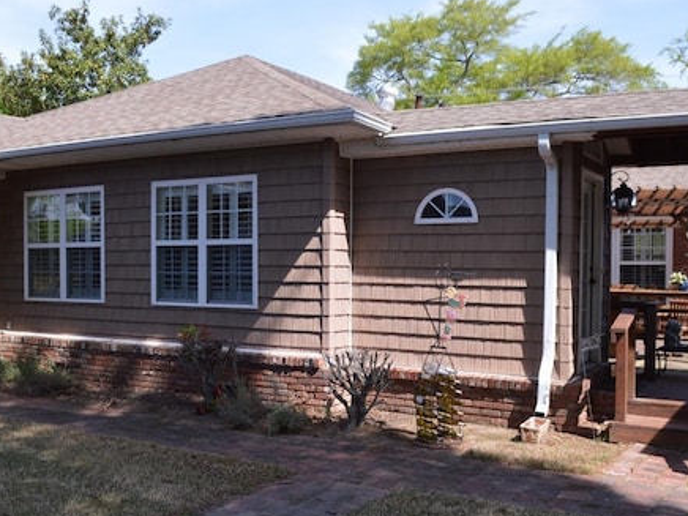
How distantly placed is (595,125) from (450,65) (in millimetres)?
30184

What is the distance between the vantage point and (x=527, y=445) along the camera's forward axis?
22.7 ft

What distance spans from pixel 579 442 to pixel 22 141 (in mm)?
8206

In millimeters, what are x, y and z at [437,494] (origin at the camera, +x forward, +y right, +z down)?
(5506, 676, 1705)

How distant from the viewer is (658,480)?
5.91m

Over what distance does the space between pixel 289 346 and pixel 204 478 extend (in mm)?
2783

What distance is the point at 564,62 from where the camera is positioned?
33.9 m

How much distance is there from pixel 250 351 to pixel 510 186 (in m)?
3.39

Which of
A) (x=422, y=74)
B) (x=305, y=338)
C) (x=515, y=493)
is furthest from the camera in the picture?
(x=422, y=74)

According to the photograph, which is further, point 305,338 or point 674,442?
point 305,338

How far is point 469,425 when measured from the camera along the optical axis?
7848 millimetres

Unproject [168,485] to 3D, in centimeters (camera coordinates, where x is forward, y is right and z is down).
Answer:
(562, -130, 167)

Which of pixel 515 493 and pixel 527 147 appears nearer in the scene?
pixel 515 493

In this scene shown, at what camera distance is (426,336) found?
26.7 ft

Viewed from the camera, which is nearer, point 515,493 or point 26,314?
point 515,493

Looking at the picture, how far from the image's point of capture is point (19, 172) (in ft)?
36.0

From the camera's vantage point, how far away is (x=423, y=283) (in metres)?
8.16

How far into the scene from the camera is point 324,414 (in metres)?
8.19

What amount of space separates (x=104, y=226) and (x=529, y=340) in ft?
18.4

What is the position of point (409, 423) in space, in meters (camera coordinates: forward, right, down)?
(7.99, 0.68, 1.73)

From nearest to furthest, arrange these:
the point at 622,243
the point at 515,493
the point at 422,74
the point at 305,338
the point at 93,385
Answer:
1. the point at 515,493
2. the point at 305,338
3. the point at 93,385
4. the point at 622,243
5. the point at 422,74

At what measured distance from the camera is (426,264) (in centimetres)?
813

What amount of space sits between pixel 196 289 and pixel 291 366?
1.69 m
